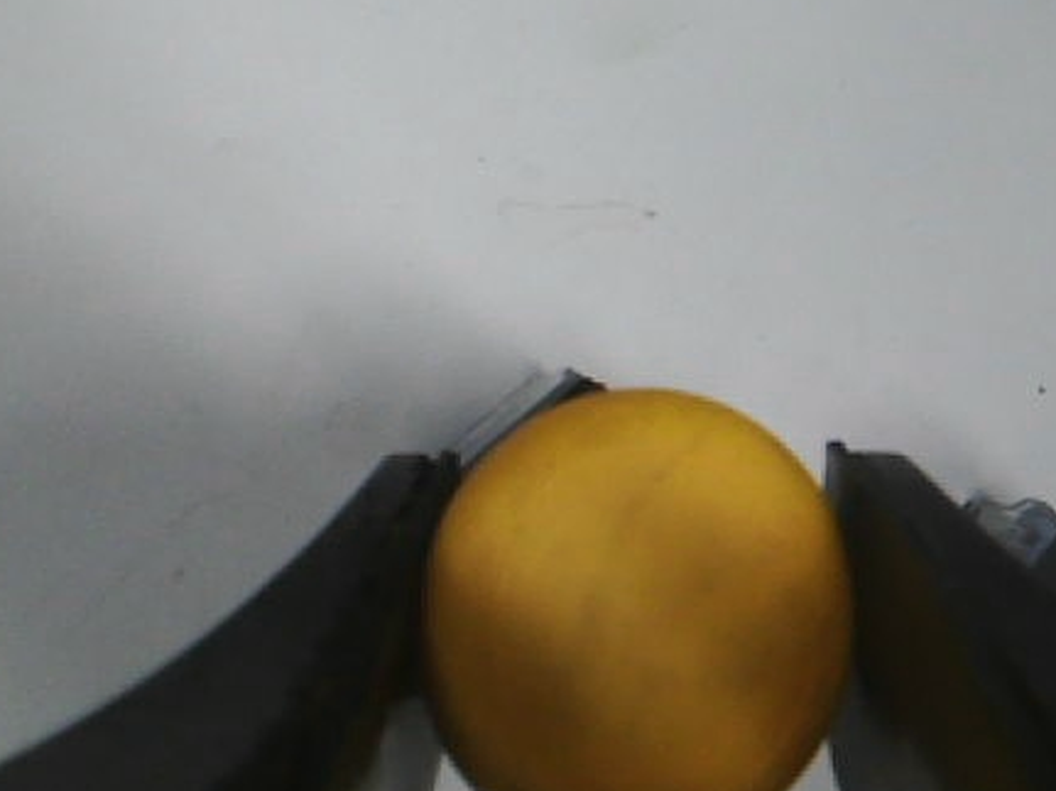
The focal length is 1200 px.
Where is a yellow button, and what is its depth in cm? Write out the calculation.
Position in the image: (638, 642)
Edges: (427, 624), (848, 624)
Apparent span = 848 - 427 = 421 px
True span ≈ 3.6 cm
Depth = focal length · true span / apparent span = 1200 · 3.6 / 421 = 10.3 cm
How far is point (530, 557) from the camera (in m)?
0.100
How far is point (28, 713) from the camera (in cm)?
14.9
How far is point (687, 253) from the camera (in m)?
0.186
